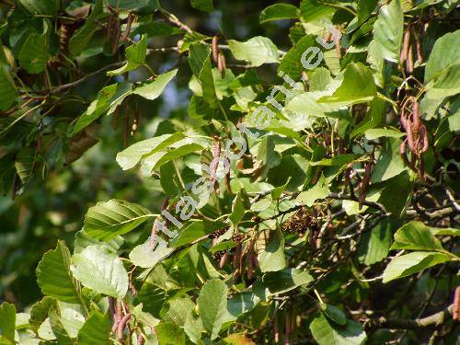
Question: How far would I have to move to get from the brown catkin located at (215,161) to the green leaf located at (413,264) in a straight line? Reply in plain English.
Answer: In the real scene, the brown catkin located at (215,161) and the green leaf located at (413,264) are separated by 20.4 cm, point to point.

Question: Grasp planning: width of the brown catkin located at (215,161)? Reply in plain English.
Answer: The true width of the brown catkin located at (215,161) is 0.6 cm.

Question: What's the biggest dimension of the brown catkin located at (215,161)? Reply in plain English.
Answer: The span of the brown catkin located at (215,161) along its longest direction is 5.0 cm.

